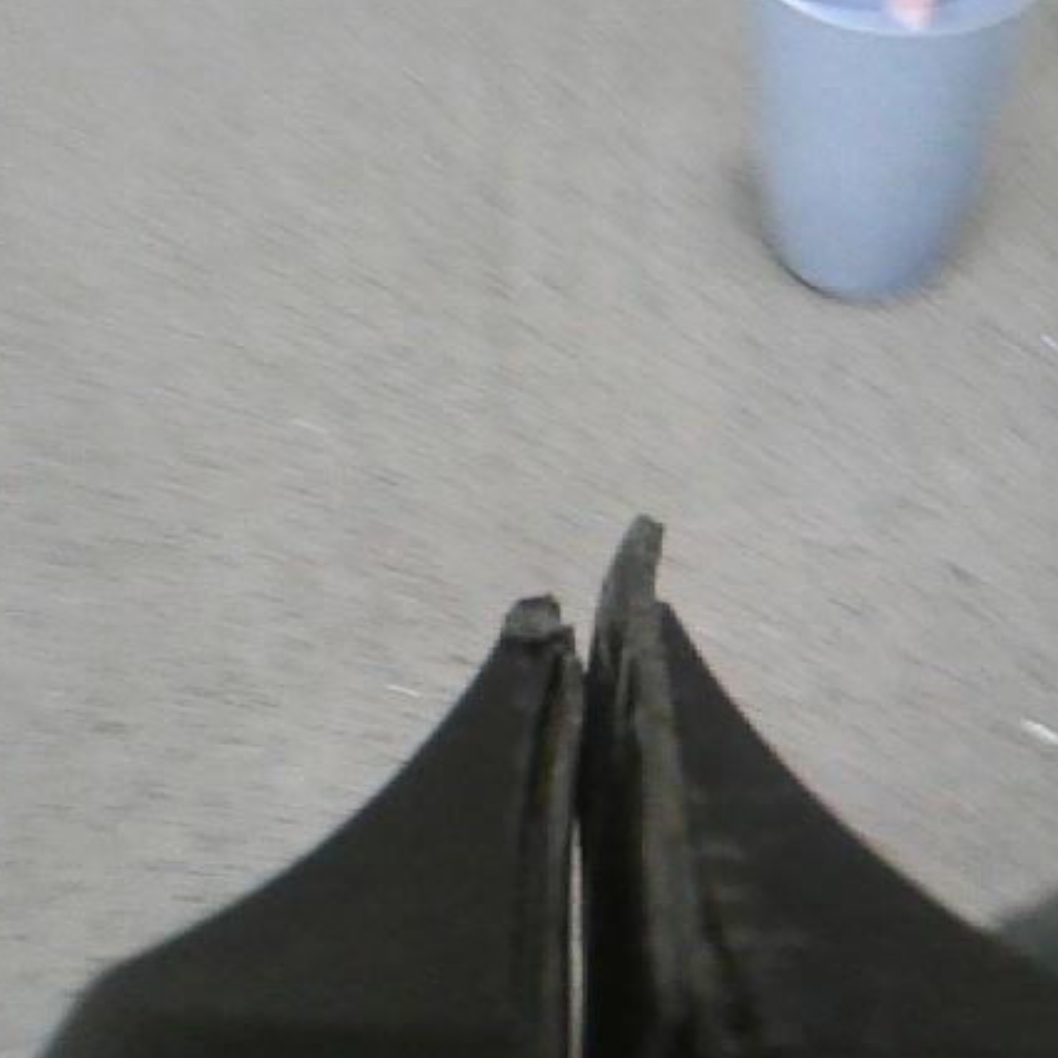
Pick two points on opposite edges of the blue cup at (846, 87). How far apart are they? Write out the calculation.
Physical size ~ 6.9 cm
Edges: (758, 97), (1004, 70)
Apparent size = sqrt((1004 - 758)**2 + (97 - 70)**2) = 247 px
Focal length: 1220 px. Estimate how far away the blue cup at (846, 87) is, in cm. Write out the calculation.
Depth = focal length * physical size / apparent size = 1220 * 6.9 / 247 = 34.1 cm
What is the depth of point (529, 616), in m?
0.117
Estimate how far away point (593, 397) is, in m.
0.384
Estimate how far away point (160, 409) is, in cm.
38.9
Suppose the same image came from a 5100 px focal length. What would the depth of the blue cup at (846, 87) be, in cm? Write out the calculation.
Depth = focal length * physical size / apparent size = 5100 * 6.9 / 247 = 142.5 cm
